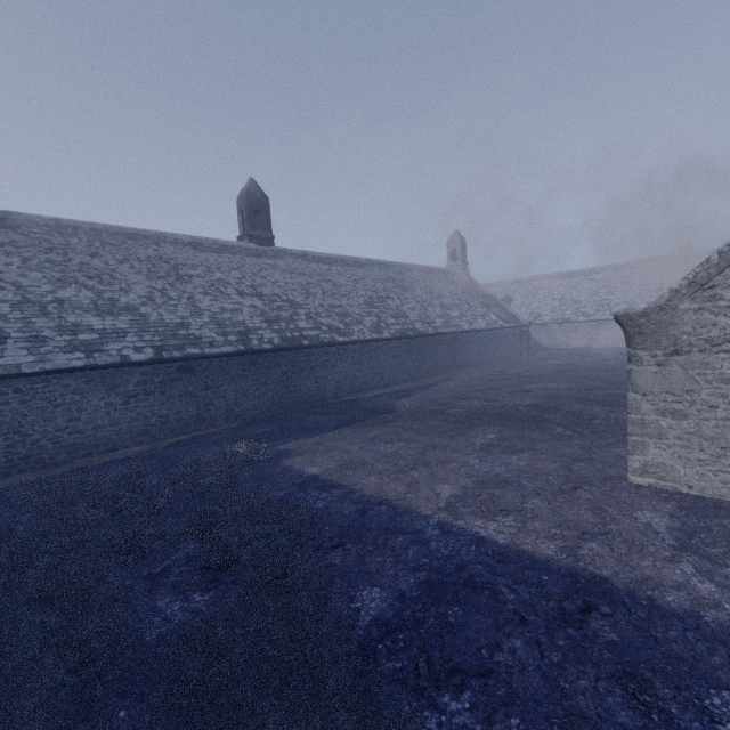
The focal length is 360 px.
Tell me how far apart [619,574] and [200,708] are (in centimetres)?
488

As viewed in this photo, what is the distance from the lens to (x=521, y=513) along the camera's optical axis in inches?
246

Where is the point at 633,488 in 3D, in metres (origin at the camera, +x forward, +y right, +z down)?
(6.85, 5.04, 2.32)

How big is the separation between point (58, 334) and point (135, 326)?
85.9 inches

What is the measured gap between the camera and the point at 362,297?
23.6 meters

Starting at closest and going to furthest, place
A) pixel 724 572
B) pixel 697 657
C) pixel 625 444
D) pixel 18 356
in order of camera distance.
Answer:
pixel 697 657, pixel 724 572, pixel 625 444, pixel 18 356

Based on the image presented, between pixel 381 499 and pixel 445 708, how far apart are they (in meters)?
4.05

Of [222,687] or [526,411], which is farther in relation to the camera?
[526,411]

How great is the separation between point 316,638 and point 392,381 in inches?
712

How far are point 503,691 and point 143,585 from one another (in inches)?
185

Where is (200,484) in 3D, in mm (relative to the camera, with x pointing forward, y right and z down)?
(8008, -3616, 2615)

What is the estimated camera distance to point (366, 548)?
18.3 ft

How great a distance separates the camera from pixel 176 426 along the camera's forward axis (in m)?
13.2

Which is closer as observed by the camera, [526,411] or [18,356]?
[18,356]

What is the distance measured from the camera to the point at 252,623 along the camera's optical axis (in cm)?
370

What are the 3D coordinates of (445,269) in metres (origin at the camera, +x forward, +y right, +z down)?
(36.47, 8.03, -9.52)

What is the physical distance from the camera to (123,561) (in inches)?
213

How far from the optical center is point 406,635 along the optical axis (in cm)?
393

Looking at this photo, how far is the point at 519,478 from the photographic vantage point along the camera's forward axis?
7656 millimetres

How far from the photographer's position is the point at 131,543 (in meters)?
5.83

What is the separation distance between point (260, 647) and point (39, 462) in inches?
434

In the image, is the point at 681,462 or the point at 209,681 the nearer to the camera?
the point at 209,681

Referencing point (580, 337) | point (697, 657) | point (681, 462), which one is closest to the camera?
point (697, 657)
